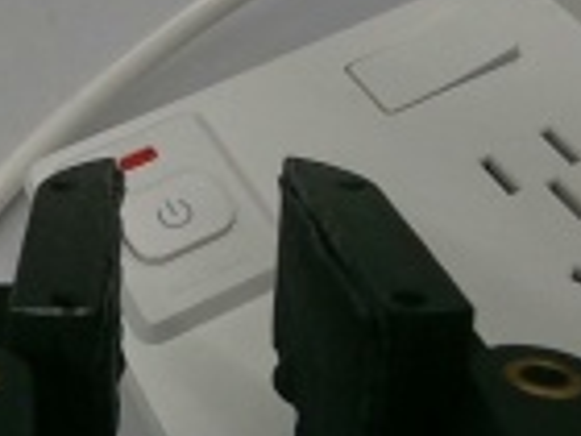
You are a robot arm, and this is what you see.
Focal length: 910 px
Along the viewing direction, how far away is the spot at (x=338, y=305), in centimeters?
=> about 8.3 cm
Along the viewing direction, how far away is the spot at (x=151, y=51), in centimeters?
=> about 18.4 cm
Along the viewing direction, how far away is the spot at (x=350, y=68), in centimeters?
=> about 17.0 cm
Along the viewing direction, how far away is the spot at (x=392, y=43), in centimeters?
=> about 17.5 cm
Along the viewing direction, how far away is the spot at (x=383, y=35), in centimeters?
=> about 17.6 cm
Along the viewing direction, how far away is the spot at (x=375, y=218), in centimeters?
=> about 9.1 cm
